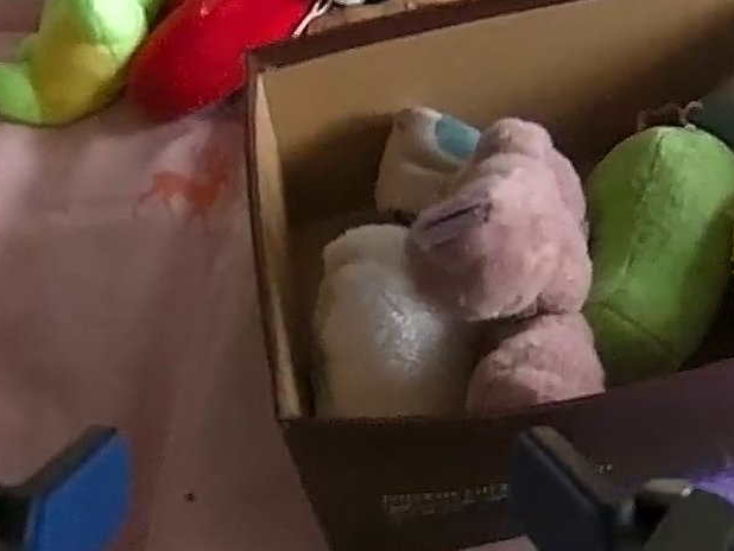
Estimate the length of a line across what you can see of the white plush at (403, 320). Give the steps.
Actual size ~ 5.7 cm
Edge pixels: (315, 320), (468, 320)
Size in pixels = 468 - 315 = 153 px
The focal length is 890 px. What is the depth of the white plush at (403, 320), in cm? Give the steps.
Distance from the camera = focal length * actual size / size in pixels = 890 * 5.7 / 153 = 33.2 cm
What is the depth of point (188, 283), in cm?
47.0
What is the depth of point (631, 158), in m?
0.36
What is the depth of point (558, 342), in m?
0.27
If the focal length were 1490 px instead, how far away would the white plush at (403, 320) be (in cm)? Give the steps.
Distance from the camera = focal length * actual size / size in pixels = 1490 * 5.7 / 153 = 55.5 cm
